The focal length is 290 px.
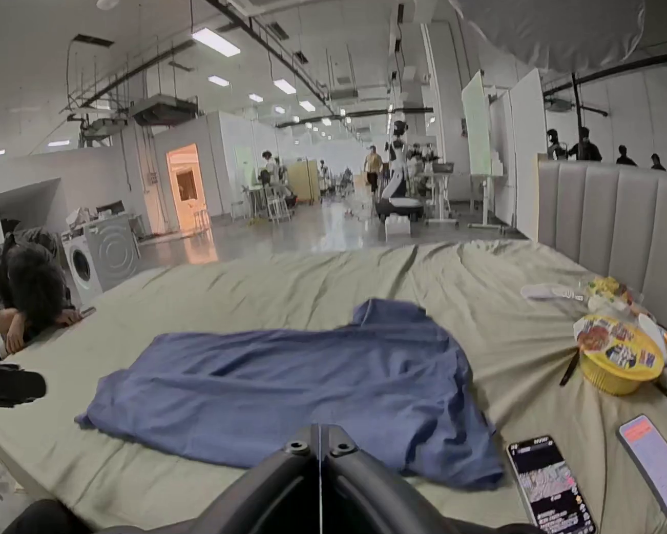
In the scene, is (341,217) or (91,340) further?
(341,217)

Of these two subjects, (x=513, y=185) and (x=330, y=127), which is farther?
(x=330, y=127)

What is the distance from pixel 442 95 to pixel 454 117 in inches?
20.20

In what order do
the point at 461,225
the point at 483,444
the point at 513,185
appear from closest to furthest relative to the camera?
1. the point at 483,444
2. the point at 513,185
3. the point at 461,225

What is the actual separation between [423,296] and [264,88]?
7.702 metres

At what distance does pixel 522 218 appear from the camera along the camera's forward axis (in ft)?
9.420

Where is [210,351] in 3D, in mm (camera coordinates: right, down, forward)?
(-248, 166, 535)

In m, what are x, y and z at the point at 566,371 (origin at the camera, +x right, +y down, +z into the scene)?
(0.391, 0.157, 0.361)

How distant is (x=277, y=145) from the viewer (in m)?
7.003

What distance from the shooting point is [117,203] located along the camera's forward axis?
19.937 ft

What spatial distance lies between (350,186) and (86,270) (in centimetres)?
581.0

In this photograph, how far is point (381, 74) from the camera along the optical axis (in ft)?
21.061

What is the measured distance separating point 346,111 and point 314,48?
1980 mm

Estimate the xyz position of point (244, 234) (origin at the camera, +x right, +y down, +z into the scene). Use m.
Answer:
(-1.564, -0.586, 4.963)

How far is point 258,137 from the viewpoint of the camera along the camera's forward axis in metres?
6.954

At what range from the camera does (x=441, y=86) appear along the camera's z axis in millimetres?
4946

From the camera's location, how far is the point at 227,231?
18.421ft

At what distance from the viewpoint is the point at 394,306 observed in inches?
23.38

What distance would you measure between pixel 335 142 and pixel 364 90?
162.7cm

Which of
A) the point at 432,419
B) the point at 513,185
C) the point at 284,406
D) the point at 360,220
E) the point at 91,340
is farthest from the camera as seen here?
the point at 360,220

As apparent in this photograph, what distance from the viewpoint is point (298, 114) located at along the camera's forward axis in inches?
269.46

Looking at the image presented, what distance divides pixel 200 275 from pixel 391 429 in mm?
998

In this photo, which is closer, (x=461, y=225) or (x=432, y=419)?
(x=432, y=419)
